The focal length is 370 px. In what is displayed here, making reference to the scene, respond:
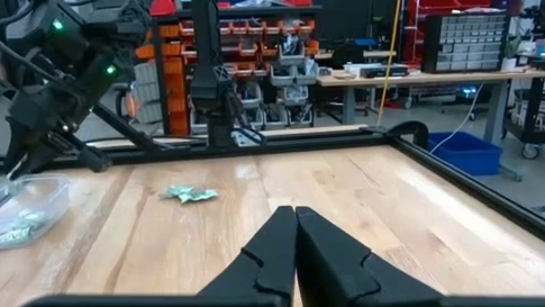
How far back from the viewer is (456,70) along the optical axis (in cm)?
242.6

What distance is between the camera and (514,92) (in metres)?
3.164

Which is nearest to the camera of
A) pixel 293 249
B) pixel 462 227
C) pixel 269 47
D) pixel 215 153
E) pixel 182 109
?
pixel 293 249

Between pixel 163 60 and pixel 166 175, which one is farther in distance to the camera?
pixel 163 60

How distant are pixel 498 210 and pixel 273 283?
21.31 inches

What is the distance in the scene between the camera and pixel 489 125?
2.845 m

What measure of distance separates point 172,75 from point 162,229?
6.837 feet

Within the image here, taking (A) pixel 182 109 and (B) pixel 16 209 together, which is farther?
(A) pixel 182 109

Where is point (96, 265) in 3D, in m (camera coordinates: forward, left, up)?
(0.393, 0.196, -0.125)

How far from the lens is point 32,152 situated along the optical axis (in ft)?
1.479

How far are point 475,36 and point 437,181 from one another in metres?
2.190

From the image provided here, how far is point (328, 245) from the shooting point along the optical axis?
0.076 m

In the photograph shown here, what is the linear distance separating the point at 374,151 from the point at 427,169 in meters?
0.121

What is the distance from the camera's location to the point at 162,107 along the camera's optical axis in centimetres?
240.2

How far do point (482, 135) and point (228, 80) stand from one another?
10.096 ft

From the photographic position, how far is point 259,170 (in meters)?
0.658

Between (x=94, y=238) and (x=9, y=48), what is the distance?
24.0cm

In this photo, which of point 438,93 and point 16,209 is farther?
point 438,93

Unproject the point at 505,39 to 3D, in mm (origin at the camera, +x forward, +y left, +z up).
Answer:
(2401, -1495, 731)

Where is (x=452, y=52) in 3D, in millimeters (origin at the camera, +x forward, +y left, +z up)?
(2383, -1150, 649)

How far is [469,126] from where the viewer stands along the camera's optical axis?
11.133ft

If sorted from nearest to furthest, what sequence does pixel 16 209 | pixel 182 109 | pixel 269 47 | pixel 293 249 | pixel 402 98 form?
pixel 293 249 < pixel 16 209 < pixel 269 47 < pixel 182 109 < pixel 402 98

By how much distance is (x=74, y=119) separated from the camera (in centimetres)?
45.1
